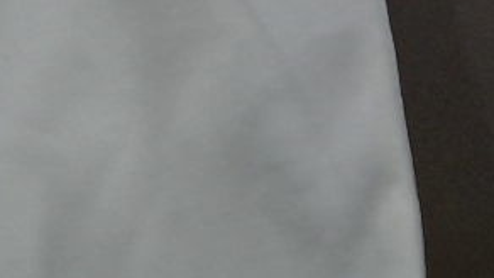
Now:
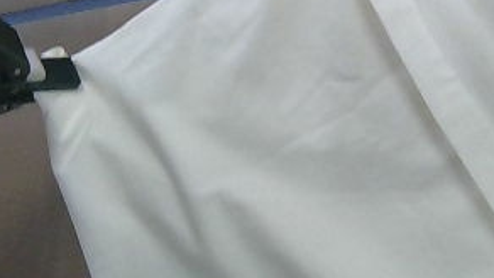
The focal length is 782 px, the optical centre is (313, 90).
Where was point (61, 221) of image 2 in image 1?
out of view
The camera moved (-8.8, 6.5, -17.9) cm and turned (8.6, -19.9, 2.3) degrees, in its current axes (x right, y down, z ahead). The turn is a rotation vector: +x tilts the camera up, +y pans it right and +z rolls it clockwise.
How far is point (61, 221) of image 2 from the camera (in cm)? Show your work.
Match in image 1: out of view, so can't triangulate
Depth by eye ≈ 51.9 cm
